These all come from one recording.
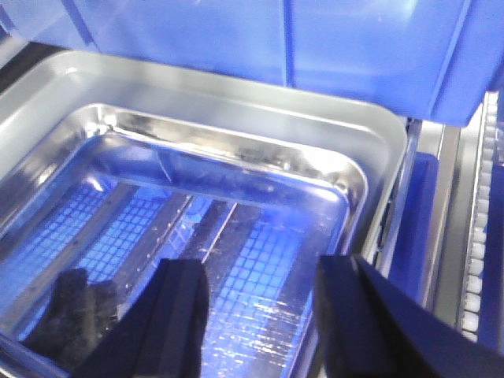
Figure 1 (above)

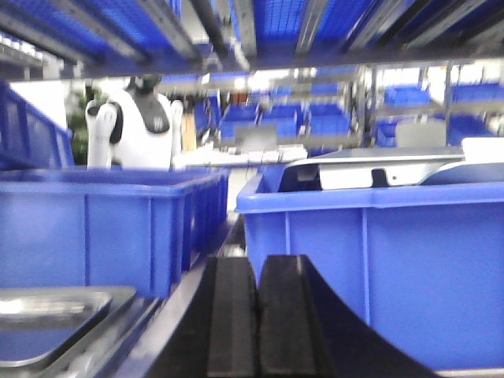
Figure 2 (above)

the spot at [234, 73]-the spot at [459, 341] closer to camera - The spot at [459, 341].
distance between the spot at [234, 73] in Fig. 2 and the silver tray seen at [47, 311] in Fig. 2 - 686 millimeters.
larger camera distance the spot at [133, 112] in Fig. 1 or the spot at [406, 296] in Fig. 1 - The spot at [133, 112] in Fig. 1.
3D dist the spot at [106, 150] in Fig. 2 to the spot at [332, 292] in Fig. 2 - 1682 millimeters.
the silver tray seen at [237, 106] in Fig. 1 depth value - 301 millimeters.
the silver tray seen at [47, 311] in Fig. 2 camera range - 540 millimeters.
